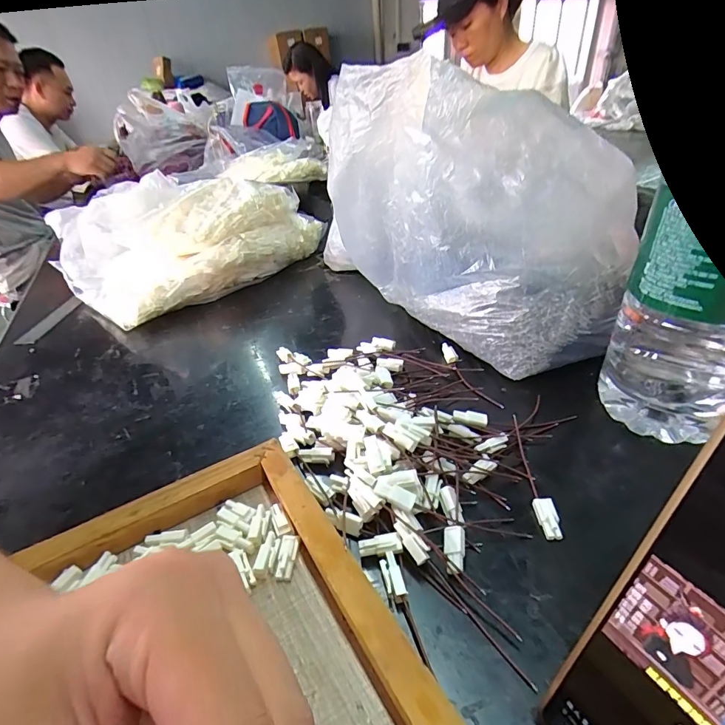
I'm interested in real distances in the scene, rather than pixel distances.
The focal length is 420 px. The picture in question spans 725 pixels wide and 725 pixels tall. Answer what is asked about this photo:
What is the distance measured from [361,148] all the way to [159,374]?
30.4 cm

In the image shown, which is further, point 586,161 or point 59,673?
point 586,161

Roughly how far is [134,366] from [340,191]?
294mm

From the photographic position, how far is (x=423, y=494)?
27.4cm

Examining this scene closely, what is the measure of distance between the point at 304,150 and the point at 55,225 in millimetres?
615

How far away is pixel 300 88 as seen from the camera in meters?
2.254

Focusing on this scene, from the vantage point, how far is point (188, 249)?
2.007ft

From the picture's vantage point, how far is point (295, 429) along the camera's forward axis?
34.0 centimetres

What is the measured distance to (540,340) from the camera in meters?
0.364

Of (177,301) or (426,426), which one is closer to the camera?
(426,426)

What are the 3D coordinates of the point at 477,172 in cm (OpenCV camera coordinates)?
(8.7, -14.4, 32.8)

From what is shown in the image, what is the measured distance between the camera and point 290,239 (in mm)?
653

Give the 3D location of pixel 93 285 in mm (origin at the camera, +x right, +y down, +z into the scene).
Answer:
(-422, -120, 653)

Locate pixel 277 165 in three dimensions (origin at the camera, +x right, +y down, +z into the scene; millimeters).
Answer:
(-195, -450, 974)

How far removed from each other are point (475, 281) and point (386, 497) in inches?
8.29

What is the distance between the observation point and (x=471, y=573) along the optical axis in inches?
9.30

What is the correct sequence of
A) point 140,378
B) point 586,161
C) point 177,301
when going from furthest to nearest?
point 177,301 > point 140,378 > point 586,161

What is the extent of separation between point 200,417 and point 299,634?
0.220 m

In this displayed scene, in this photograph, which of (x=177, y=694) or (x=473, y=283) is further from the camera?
(x=473, y=283)

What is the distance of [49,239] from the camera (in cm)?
168.8

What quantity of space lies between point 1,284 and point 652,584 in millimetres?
2205

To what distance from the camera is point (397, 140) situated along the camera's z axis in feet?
1.149

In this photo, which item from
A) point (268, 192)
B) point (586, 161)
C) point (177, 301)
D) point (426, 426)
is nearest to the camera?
point (426, 426)
